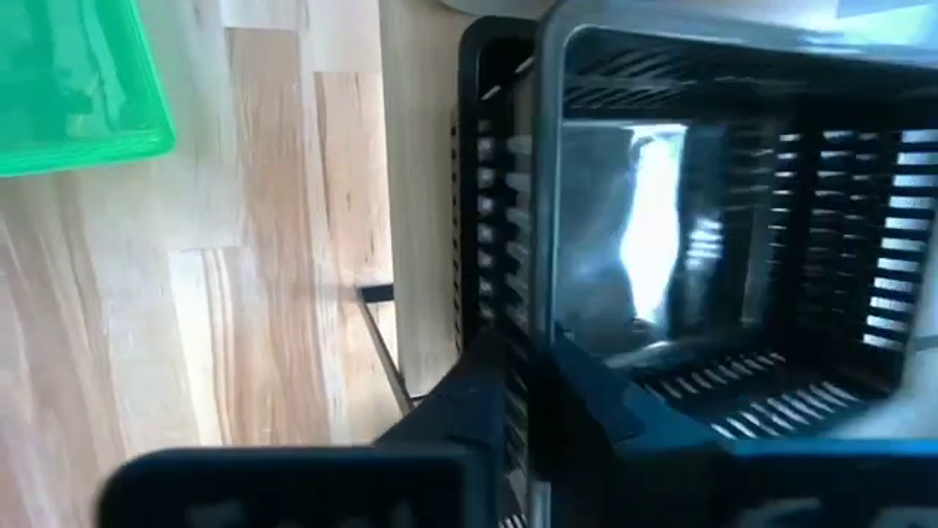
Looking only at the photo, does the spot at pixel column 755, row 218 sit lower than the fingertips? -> No.
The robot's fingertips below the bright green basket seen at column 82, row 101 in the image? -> Yes.
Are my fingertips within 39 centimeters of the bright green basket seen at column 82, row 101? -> Yes.
